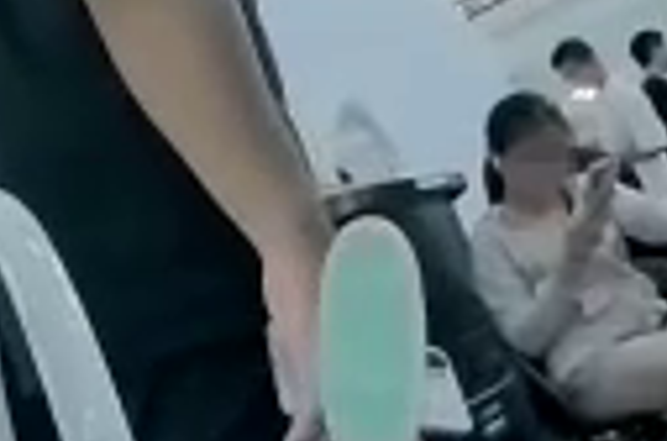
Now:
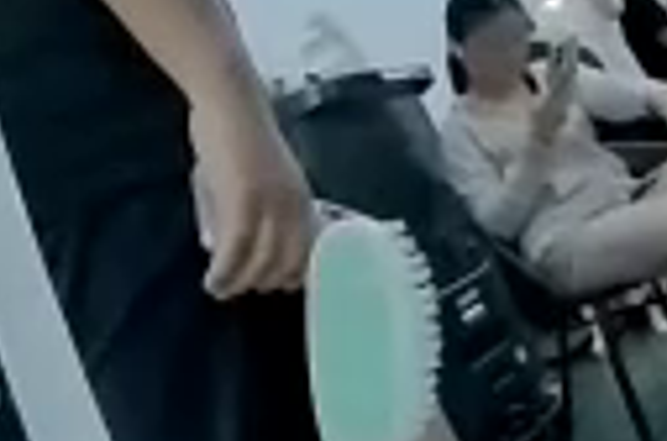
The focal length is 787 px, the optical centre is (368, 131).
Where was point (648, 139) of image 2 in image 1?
out of view
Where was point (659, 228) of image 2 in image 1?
out of view
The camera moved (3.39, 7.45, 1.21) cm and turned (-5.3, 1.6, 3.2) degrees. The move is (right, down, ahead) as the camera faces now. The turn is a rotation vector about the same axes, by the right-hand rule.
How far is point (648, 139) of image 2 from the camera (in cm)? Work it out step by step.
Match in image 1: out of view, so can't triangulate
Depth ≈ 176.9 cm
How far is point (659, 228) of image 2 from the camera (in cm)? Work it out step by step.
Match in image 1: out of view, so can't triangulate
Depth ≈ 135.4 cm
